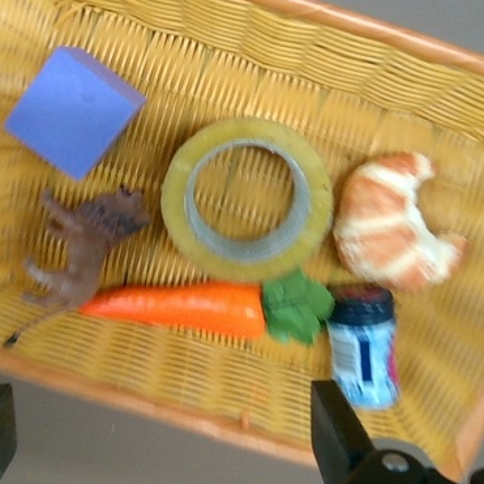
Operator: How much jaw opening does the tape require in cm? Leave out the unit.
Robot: 11.2
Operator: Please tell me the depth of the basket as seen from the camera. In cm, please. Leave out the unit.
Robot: 35.4
